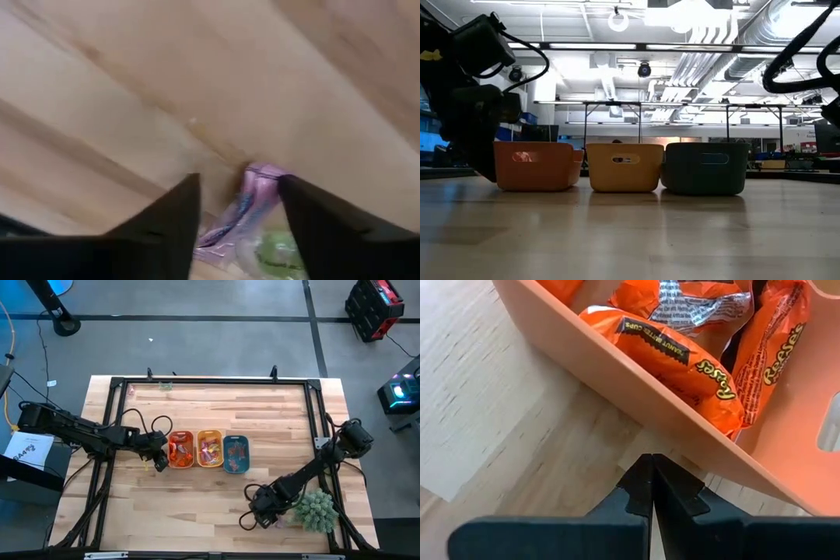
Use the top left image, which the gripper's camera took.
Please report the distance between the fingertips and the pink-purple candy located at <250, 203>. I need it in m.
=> Approximately 0.009 meters.
